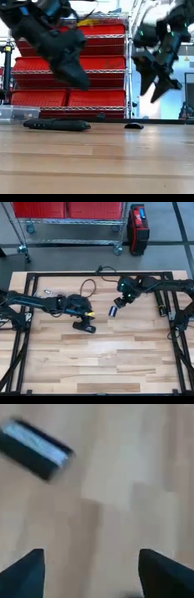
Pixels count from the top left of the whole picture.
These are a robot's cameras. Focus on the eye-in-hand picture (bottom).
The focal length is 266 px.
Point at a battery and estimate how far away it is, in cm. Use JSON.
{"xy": [31, 447], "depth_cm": 23.2}
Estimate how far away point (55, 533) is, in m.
0.213
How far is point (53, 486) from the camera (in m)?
0.233
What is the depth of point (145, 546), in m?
0.221
